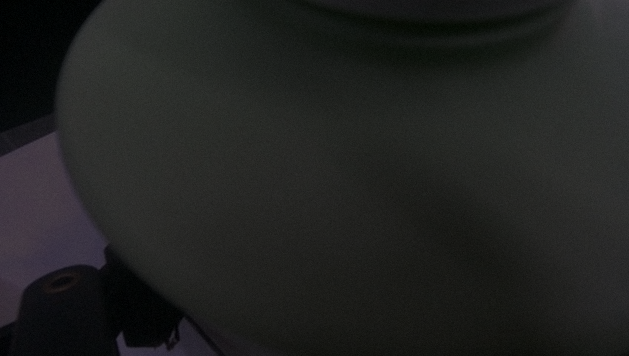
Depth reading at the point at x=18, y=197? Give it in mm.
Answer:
approximately 330 millimetres
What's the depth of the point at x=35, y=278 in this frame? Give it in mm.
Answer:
approximately 283 millimetres
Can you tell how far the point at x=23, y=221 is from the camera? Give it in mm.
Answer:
approximately 315 millimetres
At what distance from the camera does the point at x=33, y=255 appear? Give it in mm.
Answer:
approximately 294 millimetres
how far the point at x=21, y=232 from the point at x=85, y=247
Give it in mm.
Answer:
approximately 67 millimetres
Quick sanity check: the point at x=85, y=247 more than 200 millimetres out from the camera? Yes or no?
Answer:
yes
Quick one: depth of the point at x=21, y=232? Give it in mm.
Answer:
approximately 308 millimetres
